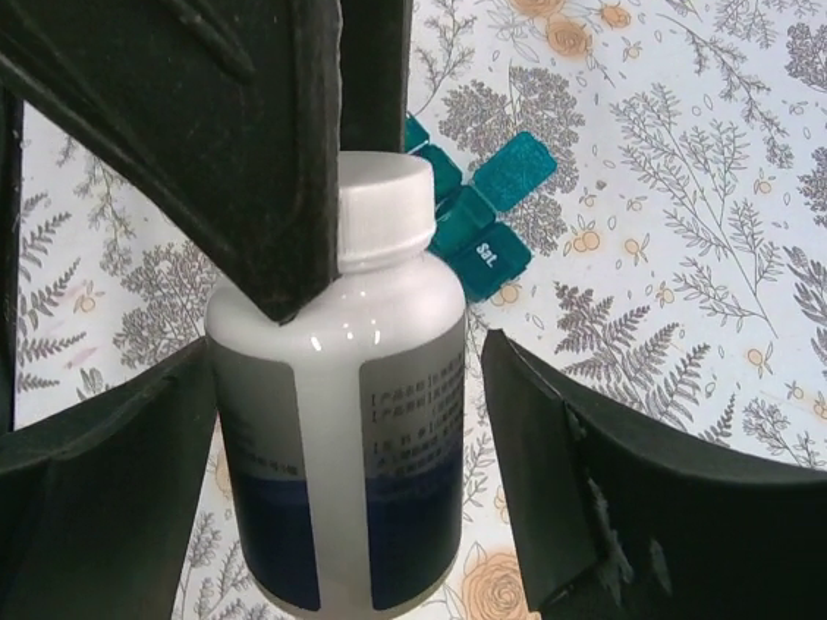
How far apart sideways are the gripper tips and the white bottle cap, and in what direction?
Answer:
0.6 cm right.
